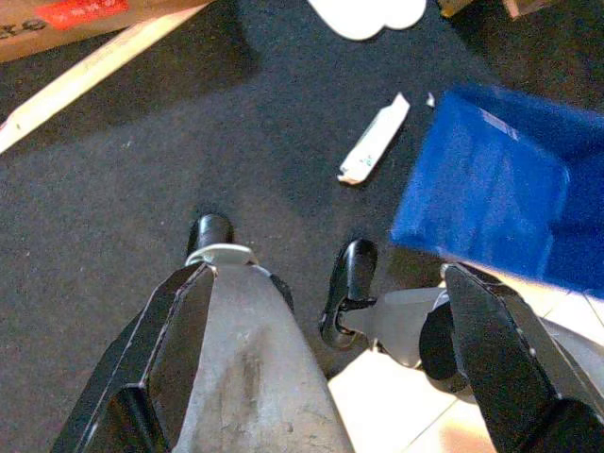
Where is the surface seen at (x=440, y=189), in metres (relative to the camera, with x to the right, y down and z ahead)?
(0.234, -0.067, 0.669)

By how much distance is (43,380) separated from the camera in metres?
0.589

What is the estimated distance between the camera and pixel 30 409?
0.587 m

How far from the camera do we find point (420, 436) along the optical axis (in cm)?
77.5

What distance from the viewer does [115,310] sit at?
1.995ft

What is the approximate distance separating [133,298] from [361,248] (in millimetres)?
390

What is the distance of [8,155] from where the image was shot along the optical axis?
1.814ft

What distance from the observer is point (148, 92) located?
592 mm

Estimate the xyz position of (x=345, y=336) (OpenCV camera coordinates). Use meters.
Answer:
(0.068, 0.188, 0.662)

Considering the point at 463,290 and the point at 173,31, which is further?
the point at 173,31

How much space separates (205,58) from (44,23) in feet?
0.701

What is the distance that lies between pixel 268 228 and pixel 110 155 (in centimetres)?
27.2

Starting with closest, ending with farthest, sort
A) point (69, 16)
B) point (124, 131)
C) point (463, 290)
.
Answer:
point (463, 290)
point (69, 16)
point (124, 131)

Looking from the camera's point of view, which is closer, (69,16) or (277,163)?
(69,16)

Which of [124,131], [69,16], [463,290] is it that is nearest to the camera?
[463,290]

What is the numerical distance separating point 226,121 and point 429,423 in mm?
702

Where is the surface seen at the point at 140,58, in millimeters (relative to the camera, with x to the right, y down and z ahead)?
(-256, -260, 584)

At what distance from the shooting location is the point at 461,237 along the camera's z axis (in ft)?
2.209

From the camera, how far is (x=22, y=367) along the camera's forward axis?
58.0cm

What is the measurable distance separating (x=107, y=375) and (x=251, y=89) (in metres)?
0.622

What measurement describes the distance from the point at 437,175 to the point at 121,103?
53.1 centimetres

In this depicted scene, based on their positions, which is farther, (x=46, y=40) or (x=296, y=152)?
(x=296, y=152)

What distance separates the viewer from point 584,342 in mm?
263
